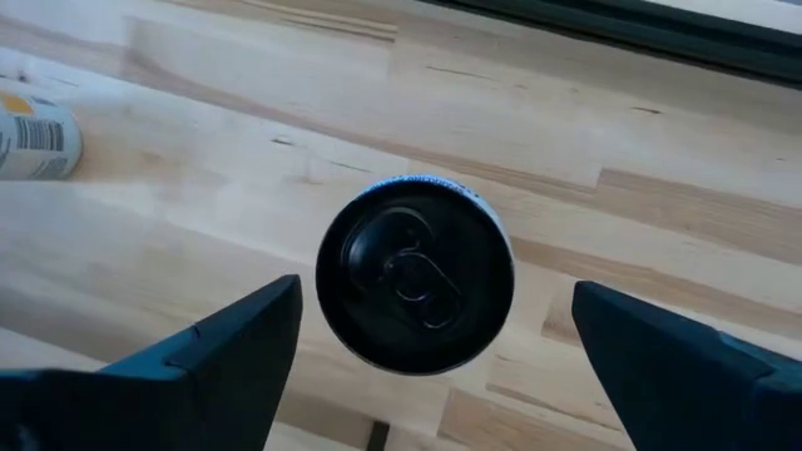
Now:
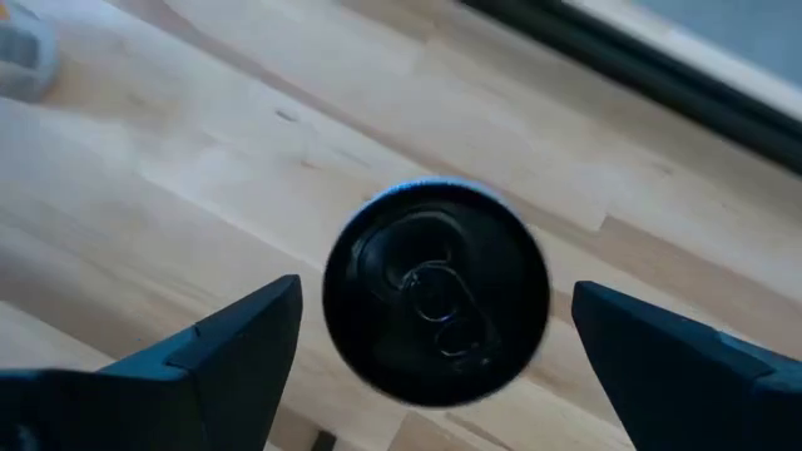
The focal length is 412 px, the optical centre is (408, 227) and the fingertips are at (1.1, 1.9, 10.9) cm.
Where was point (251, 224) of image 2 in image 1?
[271, 246]
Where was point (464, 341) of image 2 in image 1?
[444, 314]
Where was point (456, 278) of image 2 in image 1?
[428, 261]
